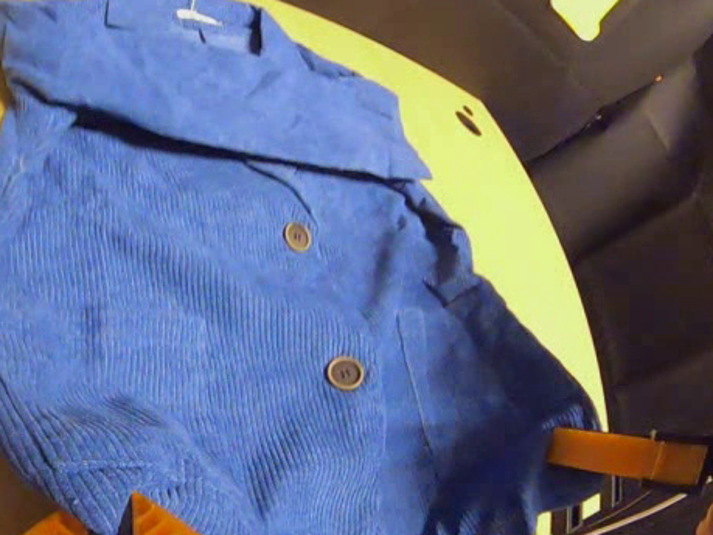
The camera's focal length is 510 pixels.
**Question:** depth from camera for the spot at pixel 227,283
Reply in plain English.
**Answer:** The camera is separated from the spot at pixel 227,283 by 26.6 cm.

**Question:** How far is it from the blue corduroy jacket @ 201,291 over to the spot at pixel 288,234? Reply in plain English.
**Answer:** In the real scene, the blue corduroy jacket @ 201,291 and the spot at pixel 288,234 are separated by 8.4 cm, point to point.

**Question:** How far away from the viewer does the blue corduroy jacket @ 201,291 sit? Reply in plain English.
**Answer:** As far as I can tell, the blue corduroy jacket @ 201,291 is 25.6 cm from the camera.

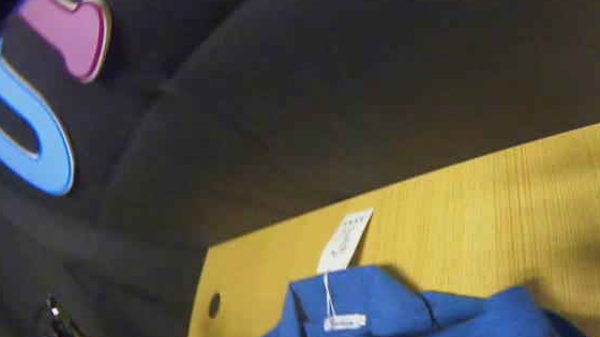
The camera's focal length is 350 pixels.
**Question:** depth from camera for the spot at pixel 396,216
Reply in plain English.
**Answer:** The camera is separated from the spot at pixel 396,216 by 32.7 cm.

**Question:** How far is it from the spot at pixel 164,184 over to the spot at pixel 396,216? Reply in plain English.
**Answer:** In the real scene, the spot at pixel 164,184 and the spot at pixel 396,216 are separated by 37.9 cm, point to point.

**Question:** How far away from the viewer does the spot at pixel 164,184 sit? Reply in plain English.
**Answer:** As far as I can tell, the spot at pixel 164,184 is 52.6 cm from the camera.

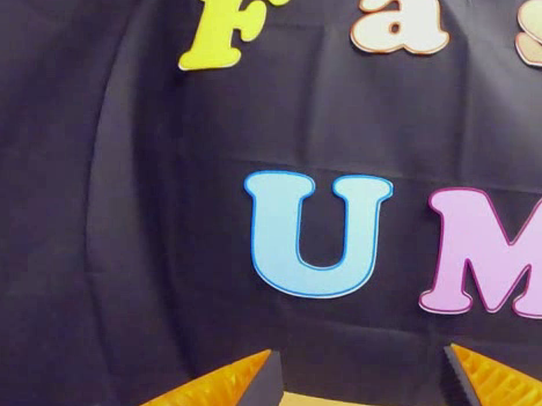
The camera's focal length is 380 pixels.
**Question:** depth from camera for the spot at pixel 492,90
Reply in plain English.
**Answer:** The camera is separated from the spot at pixel 492,90 by 59.5 cm.

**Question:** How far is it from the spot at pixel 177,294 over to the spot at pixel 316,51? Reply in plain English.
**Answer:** In the real scene, the spot at pixel 177,294 and the spot at pixel 316,51 are separated by 76.6 cm, point to point.

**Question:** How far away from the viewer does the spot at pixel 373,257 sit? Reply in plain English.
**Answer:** As far as I can tell, the spot at pixel 373,257 is 72.6 cm from the camera.

